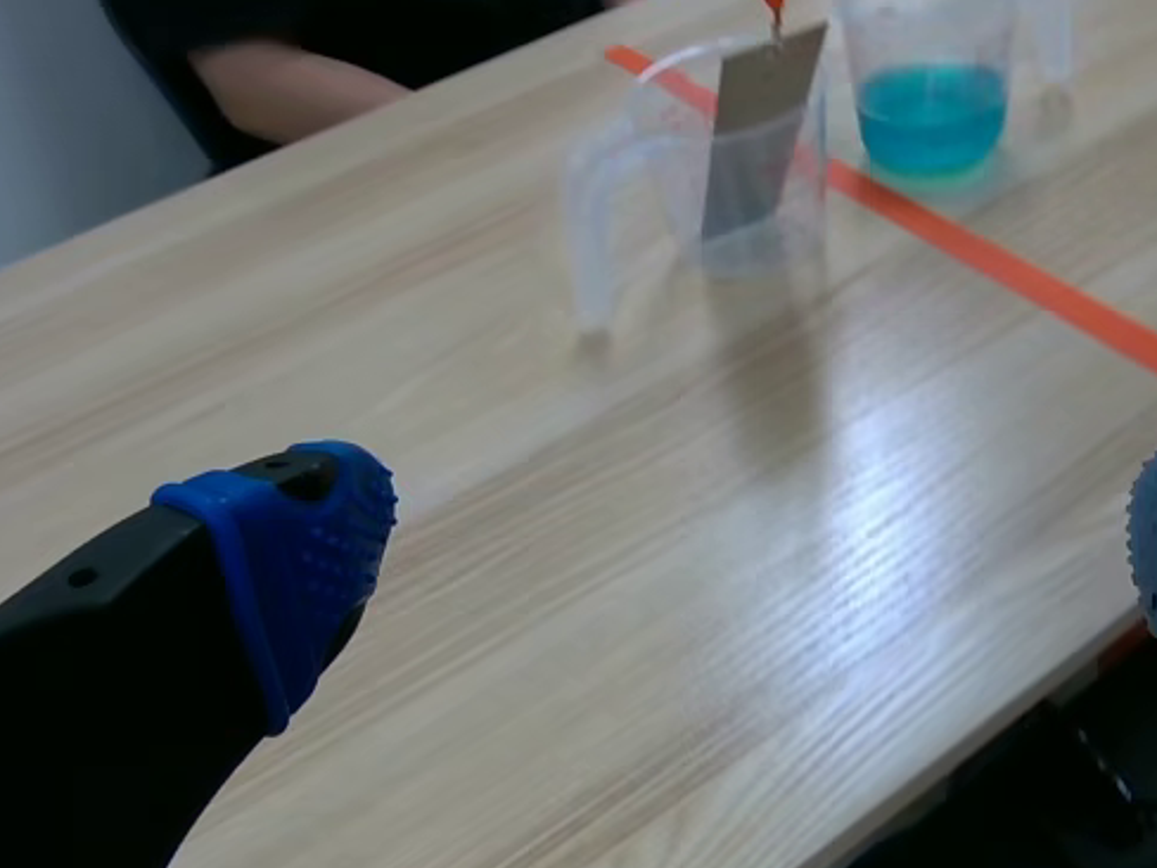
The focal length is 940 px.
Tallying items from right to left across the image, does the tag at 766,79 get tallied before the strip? no
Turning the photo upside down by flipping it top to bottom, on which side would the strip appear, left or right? right
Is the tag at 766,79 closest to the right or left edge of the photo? right
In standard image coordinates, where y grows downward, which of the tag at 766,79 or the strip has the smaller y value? the tag
